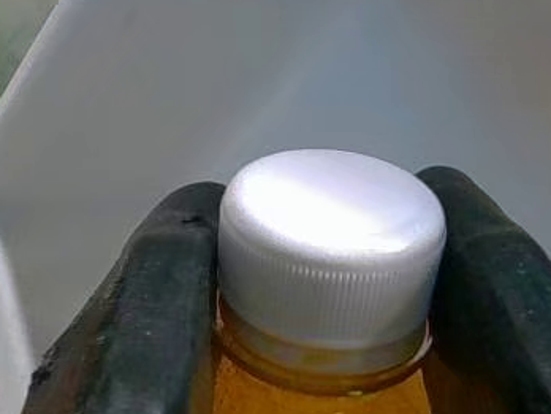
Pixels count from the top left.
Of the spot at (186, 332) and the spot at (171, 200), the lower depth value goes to the spot at (186, 332).
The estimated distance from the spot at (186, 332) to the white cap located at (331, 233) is 2.0 cm.
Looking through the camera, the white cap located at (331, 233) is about 7.2 cm away.
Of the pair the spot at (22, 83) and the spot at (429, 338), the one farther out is the spot at (22, 83).
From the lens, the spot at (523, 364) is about 6.0 cm away.
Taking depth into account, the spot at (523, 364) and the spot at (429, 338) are 2.0 cm apart.
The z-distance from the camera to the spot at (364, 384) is 7.8 cm.
